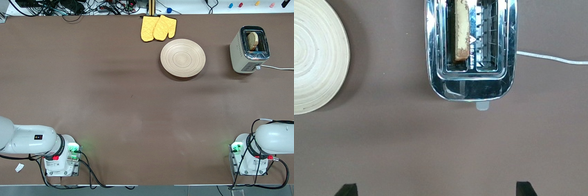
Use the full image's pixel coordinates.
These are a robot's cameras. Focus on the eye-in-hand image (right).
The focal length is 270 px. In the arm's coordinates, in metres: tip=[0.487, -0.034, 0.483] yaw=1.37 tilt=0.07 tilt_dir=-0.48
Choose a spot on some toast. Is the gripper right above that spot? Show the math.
Toast: pixel (461, 30)
Going straight down, the gripper lands at: (451, 90)
Gap right in the image ≈ 0.018 m
Gap up in the image ≈ 0.103 m
Image right, in the arm's axes = (cos(yaw), sin(yaw)) = (cos(1.37), sin(1.37)) = (0.199, 0.980)
Image up, in the arm's axes = (-sin(yaw), cos(yaw)) = (-0.980, 0.199)
Move = gap right × image right + gap up × image up = 0.018 × (0.199, 0.980) + 0.103 × (-0.980, 0.199) = (-0.097, 0.038) m
Target = tip + move = (0.487, -0.034) + (-0.097, 0.038) = (0.390, 0.004) m
Distance to move = √((-0.097)² + 0.038²) = 0.104 m
Lined up (within 0.02 m)? 0.104 ≥ 0.02, so no
